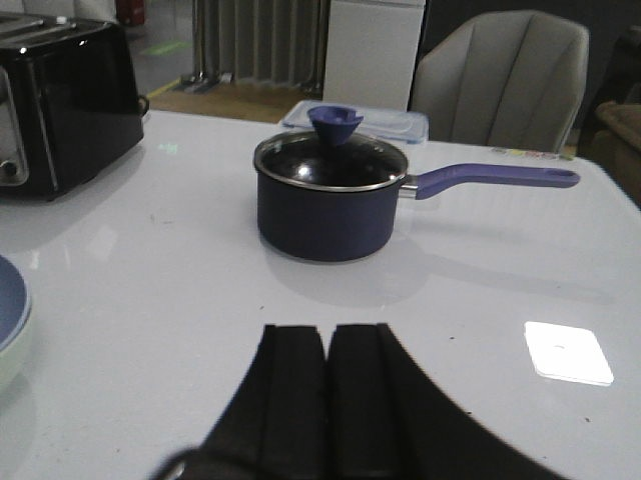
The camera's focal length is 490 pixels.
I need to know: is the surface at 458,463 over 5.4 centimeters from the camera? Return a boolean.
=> True
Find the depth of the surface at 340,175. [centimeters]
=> Measured from the camera, the surface at 340,175 is 50.4 centimeters away.
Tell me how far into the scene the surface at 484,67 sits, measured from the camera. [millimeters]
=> From where the picture was taken, the surface at 484,67 is about 1513 millimeters away.
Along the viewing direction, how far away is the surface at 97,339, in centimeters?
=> The depth of the surface at 97,339 is 40.9 centimeters.
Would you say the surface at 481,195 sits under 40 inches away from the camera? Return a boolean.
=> True
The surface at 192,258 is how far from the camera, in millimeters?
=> The z-distance from the camera to the surface at 192,258 is 522 millimeters.
